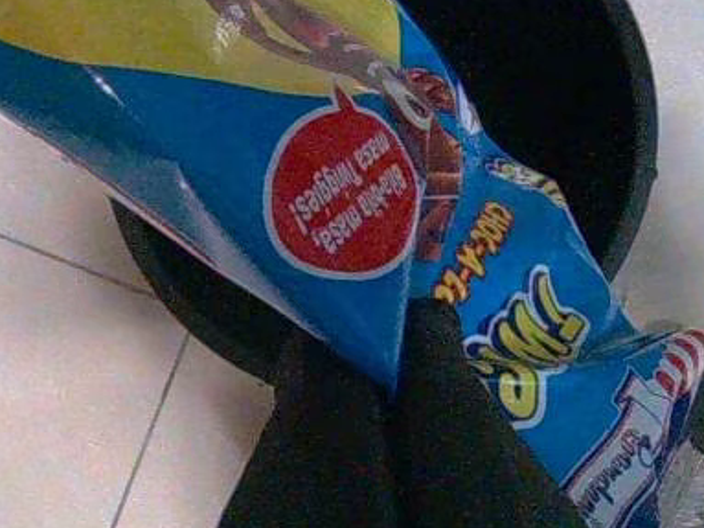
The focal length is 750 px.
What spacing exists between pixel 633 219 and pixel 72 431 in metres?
0.45

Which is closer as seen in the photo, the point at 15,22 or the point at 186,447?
the point at 15,22

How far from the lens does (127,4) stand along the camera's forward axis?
0.07 metres

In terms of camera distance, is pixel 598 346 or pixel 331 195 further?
pixel 598 346

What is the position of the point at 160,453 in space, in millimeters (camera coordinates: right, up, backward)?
(-152, -151, -585)

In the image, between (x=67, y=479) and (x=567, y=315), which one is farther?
(x=67, y=479)

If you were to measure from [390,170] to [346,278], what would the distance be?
1.7 centimetres

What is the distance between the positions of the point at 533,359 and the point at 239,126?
8.4 centimetres

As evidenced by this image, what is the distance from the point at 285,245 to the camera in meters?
0.07

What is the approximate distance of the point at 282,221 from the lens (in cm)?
7.4

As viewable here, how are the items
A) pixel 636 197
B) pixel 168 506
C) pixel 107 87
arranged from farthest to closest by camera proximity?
pixel 168 506 > pixel 636 197 > pixel 107 87

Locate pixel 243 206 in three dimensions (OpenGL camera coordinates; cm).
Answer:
(-1.1, 0.5, -7.3)

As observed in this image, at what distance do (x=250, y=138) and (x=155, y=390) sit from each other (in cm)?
54.5

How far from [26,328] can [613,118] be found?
0.46 m

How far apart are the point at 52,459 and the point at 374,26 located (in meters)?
0.54

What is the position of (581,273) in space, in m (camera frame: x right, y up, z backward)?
(0.048, -0.002, -0.161)

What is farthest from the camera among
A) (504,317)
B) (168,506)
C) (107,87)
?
(168,506)

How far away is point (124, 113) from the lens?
0.07 m

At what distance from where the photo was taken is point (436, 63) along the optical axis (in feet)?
0.49

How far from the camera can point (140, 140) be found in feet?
0.23

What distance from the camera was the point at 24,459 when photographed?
0.58 metres

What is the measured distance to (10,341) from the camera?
23.12 inches

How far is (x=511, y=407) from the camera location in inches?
4.84
